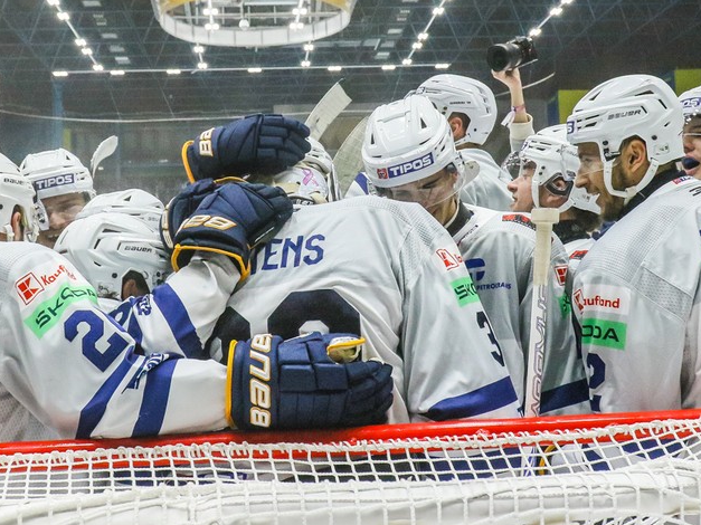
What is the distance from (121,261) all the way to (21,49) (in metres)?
13.9

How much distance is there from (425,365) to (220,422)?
425 mm

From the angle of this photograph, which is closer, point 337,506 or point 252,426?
point 337,506

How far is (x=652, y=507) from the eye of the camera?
90cm

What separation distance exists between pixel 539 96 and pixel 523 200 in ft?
32.7

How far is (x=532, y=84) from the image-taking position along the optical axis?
11.4 m

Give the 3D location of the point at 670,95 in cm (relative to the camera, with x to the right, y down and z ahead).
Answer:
(67, -35, 194)

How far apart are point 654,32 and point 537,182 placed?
1233cm

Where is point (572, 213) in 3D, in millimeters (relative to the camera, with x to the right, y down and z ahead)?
(706, -155, 2943)

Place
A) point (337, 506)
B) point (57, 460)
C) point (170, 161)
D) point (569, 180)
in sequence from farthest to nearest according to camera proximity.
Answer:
point (170, 161)
point (569, 180)
point (57, 460)
point (337, 506)

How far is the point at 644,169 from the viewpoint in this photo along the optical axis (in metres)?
1.92

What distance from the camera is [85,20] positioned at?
1406 cm

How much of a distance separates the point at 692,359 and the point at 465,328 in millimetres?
496

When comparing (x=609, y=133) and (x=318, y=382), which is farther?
(x=609, y=133)

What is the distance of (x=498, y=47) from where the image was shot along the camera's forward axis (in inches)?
92.7

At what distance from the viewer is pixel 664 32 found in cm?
1394

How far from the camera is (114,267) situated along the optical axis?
72.2 inches

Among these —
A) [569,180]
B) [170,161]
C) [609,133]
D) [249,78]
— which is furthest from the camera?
[249,78]

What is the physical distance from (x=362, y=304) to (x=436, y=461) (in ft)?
1.38

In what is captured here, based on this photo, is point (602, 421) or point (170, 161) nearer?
point (602, 421)

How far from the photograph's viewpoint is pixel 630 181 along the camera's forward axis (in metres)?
1.93

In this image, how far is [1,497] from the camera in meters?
0.91

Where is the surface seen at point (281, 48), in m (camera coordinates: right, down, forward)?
(-1.14, -3.52, 15.06)
